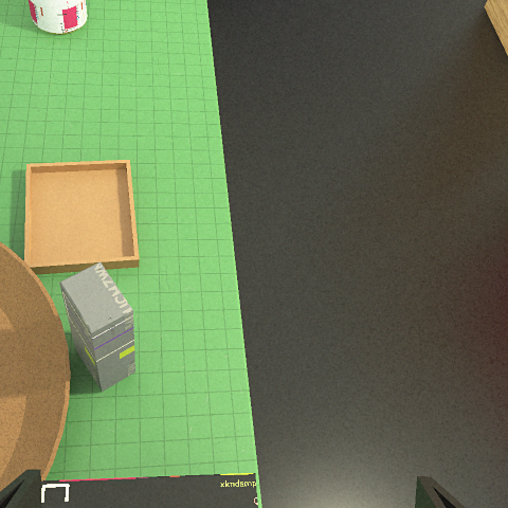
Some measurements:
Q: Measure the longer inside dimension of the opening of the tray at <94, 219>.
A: 0.090 m.
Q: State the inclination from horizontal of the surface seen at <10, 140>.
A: 0°.
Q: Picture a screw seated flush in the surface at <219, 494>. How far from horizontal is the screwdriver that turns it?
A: 90°.
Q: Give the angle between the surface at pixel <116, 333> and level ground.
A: 90°.
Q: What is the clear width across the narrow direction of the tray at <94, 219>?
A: 0.075 m.
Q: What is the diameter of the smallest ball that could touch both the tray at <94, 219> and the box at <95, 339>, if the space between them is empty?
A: 0.051 m.
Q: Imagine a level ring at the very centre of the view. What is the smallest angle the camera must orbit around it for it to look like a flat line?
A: 57°.
